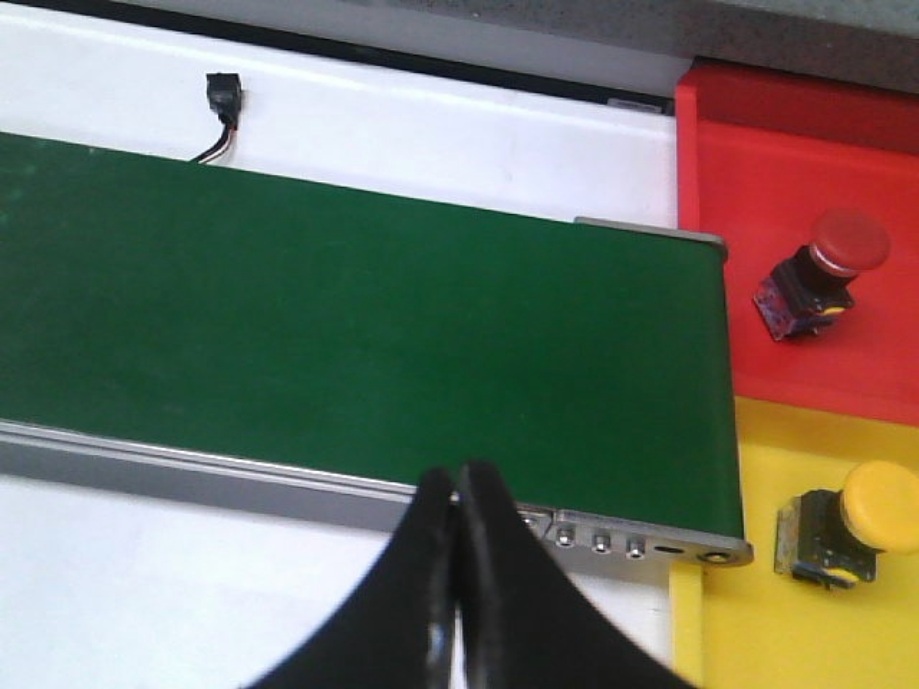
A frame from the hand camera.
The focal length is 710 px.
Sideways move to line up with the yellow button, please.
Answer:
right 16.8 centimeters
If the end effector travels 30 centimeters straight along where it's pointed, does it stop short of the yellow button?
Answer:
no
